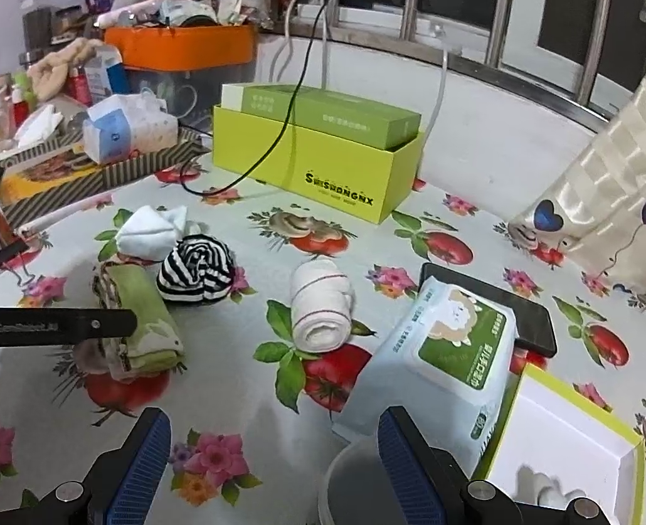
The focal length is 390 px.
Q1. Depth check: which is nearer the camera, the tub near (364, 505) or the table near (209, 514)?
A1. The tub.

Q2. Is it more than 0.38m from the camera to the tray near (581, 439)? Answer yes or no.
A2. No.

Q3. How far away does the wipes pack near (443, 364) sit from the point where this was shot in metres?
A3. 0.224m.

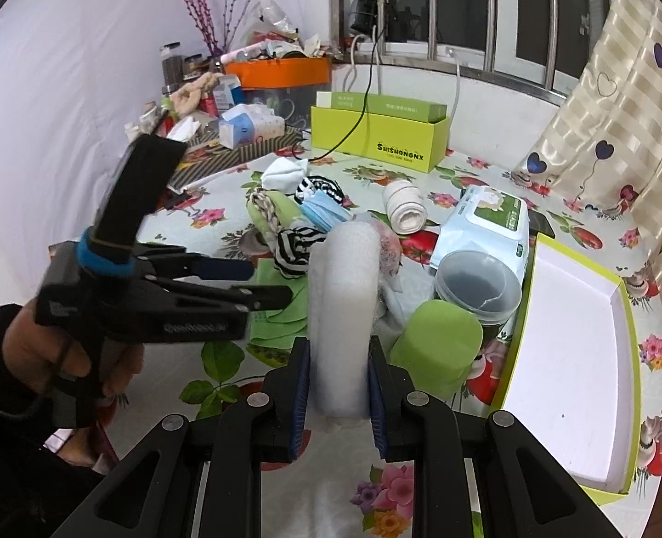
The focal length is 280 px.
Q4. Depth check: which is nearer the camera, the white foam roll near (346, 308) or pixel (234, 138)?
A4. The white foam roll near (346, 308).

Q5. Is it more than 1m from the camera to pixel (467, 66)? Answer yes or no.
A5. No.

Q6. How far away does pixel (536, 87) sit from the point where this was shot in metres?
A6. 0.378m.

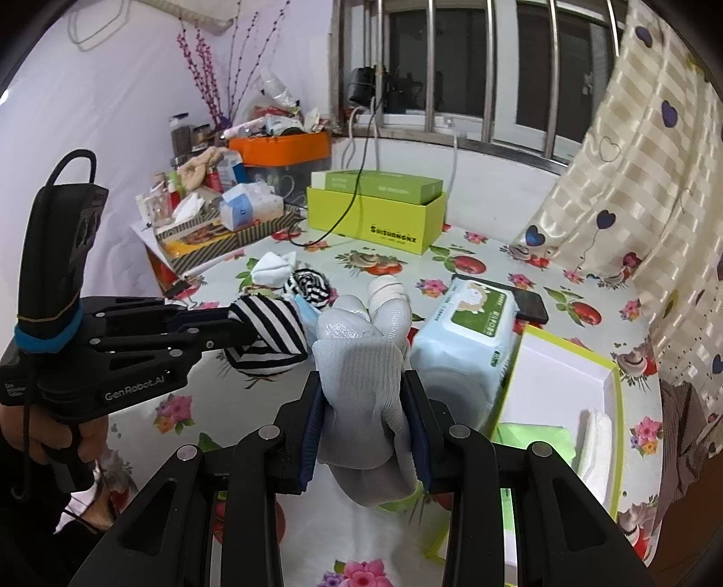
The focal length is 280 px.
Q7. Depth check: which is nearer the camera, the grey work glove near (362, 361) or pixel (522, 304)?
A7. The grey work glove near (362, 361).

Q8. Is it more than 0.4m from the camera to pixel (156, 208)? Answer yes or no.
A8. Yes.

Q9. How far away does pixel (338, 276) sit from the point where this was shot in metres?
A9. 0.443m.

